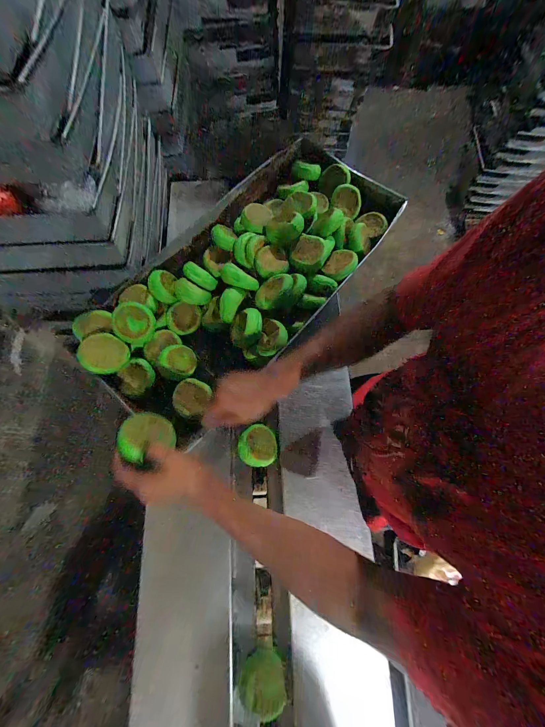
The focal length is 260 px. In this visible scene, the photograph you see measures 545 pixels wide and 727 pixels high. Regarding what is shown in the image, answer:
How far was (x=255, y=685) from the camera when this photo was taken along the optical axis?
0.438 meters

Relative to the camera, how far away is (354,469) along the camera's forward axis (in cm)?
52.8

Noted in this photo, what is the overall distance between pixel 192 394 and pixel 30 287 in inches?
14.72

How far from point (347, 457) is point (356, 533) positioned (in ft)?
0.454

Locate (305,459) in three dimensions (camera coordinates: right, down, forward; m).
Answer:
(0.072, 0.205, 0.559)

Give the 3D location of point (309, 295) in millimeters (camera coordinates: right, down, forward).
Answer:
(82, -150, 574)

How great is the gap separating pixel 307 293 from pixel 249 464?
389 millimetres

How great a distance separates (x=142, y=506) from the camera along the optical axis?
71.8 centimetres

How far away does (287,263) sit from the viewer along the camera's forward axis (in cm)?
57.9

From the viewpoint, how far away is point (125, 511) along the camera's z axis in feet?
2.263

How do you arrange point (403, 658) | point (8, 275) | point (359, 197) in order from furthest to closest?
point (359, 197) → point (8, 275) → point (403, 658)

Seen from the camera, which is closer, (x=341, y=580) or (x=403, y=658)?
(x=403, y=658)

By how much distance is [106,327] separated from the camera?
54.1cm

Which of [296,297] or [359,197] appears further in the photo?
[359,197]

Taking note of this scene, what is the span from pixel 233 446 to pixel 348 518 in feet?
0.889

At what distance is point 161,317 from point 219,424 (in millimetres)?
273

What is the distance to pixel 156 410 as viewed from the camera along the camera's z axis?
0.533 m

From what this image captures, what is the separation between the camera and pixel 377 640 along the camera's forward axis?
0.285 m

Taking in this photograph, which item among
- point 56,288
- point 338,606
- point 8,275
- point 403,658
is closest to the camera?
point 403,658

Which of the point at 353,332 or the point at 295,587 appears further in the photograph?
the point at 353,332

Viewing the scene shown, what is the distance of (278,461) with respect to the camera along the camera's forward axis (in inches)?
21.90

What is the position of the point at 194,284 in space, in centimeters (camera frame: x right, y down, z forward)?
(-17.5, -17.8, 58.7)

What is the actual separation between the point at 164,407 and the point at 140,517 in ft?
1.292
